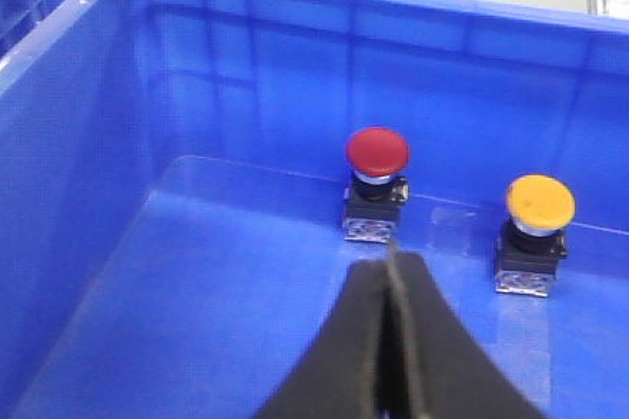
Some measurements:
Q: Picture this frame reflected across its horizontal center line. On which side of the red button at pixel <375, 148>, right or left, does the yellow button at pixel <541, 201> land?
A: Right
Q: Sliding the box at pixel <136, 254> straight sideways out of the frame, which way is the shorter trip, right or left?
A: Left
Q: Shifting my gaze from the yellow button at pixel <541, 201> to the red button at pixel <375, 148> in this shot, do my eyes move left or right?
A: Left
